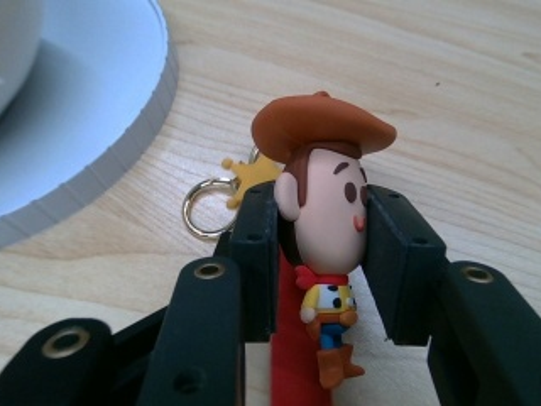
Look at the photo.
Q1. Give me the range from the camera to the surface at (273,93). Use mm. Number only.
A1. 167

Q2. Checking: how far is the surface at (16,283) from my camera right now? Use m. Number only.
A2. 0.129

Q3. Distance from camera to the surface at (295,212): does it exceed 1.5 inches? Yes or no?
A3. yes

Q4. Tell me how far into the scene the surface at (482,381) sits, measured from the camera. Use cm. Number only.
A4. 5.2

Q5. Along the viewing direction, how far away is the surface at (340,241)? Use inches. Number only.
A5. 3.5

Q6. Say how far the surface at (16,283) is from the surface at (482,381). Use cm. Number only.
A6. 14.1

